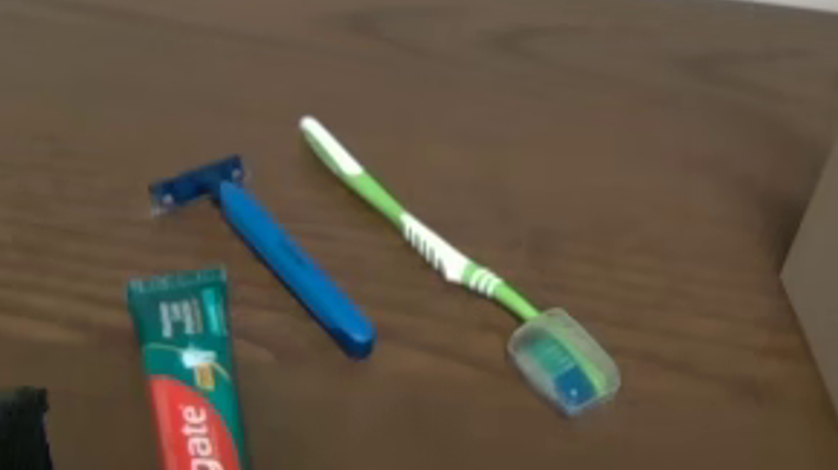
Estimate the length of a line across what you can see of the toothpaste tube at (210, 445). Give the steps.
Real size ~ 2.3 cm
Edges: (162, 453), (245, 441)
Size in the image = sqrt((245 - 162)**2 + (453 - 441)**2) = 84 px
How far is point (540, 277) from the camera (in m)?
0.374
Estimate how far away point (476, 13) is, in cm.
56.6
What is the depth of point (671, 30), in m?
0.587
